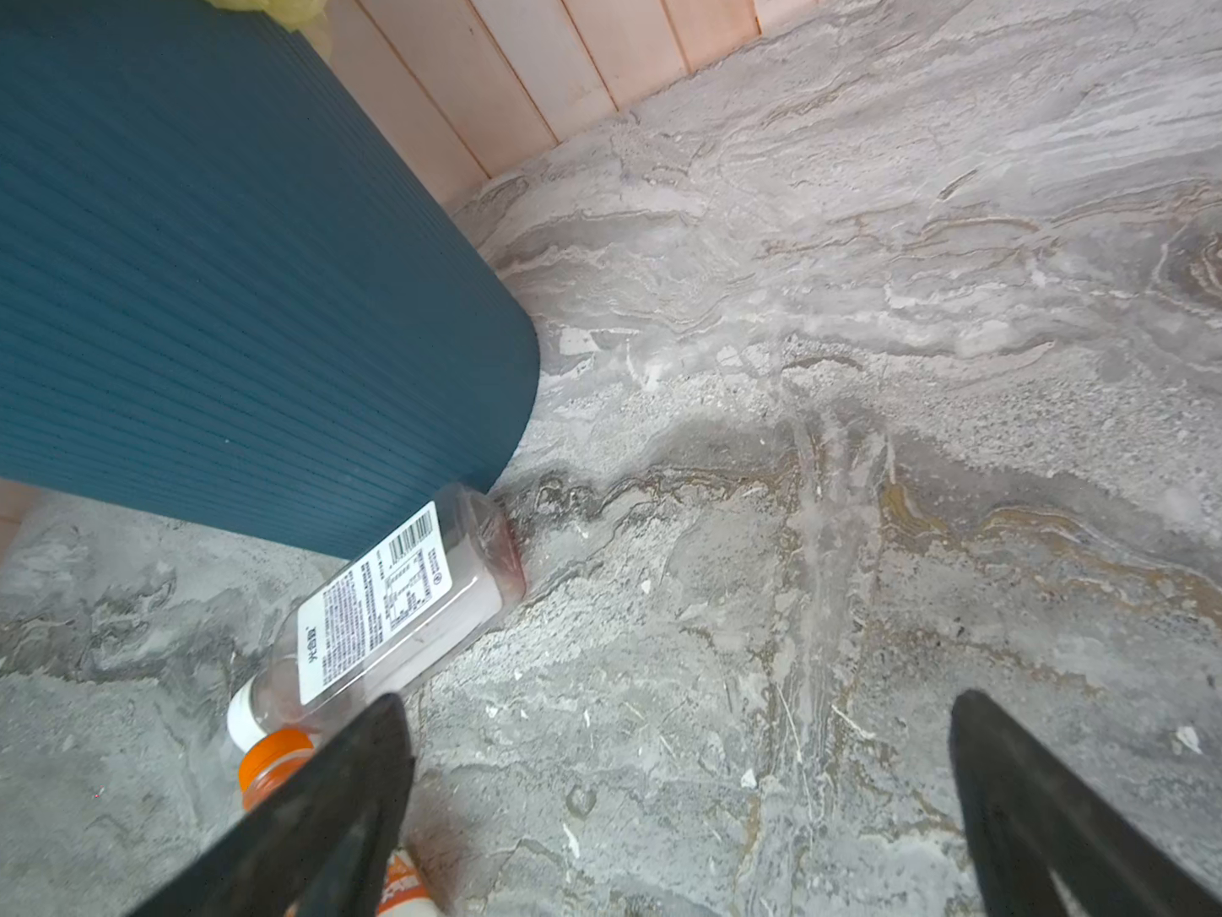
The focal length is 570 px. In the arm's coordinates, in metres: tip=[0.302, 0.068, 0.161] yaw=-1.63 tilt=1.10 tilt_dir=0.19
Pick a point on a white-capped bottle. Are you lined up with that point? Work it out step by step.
White-capped bottle: pixel (432, 588)
Going straight down, the gripper lands at: (843, 757)
Gap right in the image ≈ -0.171 m
Gap up in the image ≈ 0.067 m
Image right, in the arm's axes = (cos(yaw), sin(yaw)) = (cos(-1.63), sin(-1.63)) = (-0.059, -0.998)
Image up, in the arm's axes = (-sin(yaw), cos(yaw)) = (0.998, -0.059)
Move = gap right · image right + gap up · image up = -0.171 · (-0.059, -0.998) + 0.067 · (0.998, -0.059) = (0.077, 0.167) m
Goal = tip + move = (0.302, 0.068) + (0.077, 0.167) = (0.379, 0.235) m
Length of the move = √(0.077² + 0.167²) = 0.184 m
Lined up (within 0.02 m)? 0.184 ≥ 0.02, so no
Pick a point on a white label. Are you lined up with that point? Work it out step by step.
White label: pixel (348, 619)
Going straight down, the gripper lands at: (843, 757)
Gap right in the image ≈ -0.228 m
Gap up in the image ≈ 0.060 m
Image right, in the arm's axes = (cos(yaw), sin(yaw)) = (cos(-1.63), sin(-1.63)) = (-0.059, -0.998)
Image up, in the arm's axes = (-sin(yaw), cos(yaw)) = (0.998, -0.059)
Move = gap right · image right + gap up · image up = -0.228 · (-0.059, -0.998) + 0.060 · (0.998, -0.059) = (0.073, 0.224) m
Goal = tip + move = (0.302, 0.068) + (0.073, 0.224) = (0.375, 0.292) m
Length of the move = √(0.073² + 0.224²) = 0.236 m
Lined up (within 0.02 m)? 0.236 ≥ 0.02, so no
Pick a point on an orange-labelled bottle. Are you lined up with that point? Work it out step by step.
Orange-labelled bottle: pixel (280, 753)
Going straight down, the gripper lands at: (843, 757)
Gap right in the image ≈ -0.255 m
Gap up in the image ≈ 0.006 m
Image right, in the arm's axes = (cos(yaw), sin(yaw)) = (cos(-1.63), sin(-1.63)) = (-0.059, -0.998)
Image up, in the arm's axes = (-sin(yaw), cos(yaw)) = (0.998, -0.059)
Move = gap right · image right + gap up · image up = -0.255 · (-0.059, -0.998) + 0.006 · (0.998, -0.059) = (0.021, 0.254) m
Goal = tip + move = (0.302, 0.068) + (0.021, 0.254) = (0.323, 0.322) m
Length of the move = √(0.021² + 0.254²) = 0.255 m
Lined up (within 0.02 m)? 0.255 ≥ 0.02, so no
